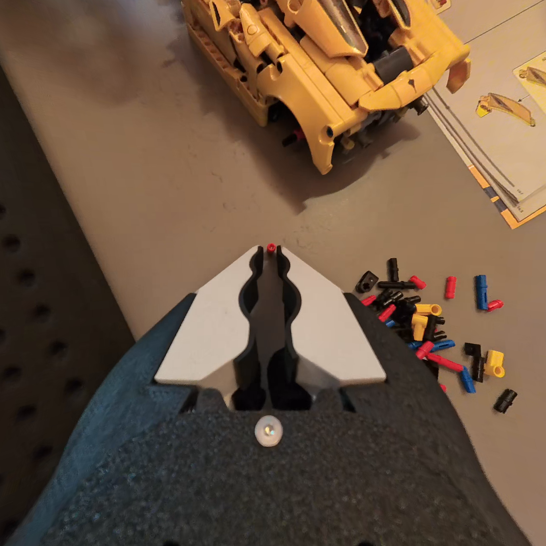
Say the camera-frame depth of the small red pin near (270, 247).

6 in

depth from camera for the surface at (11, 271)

5 in

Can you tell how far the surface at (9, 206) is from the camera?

5 in

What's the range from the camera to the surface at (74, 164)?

6 in

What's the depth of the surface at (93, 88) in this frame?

7 in

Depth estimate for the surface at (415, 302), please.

6 in

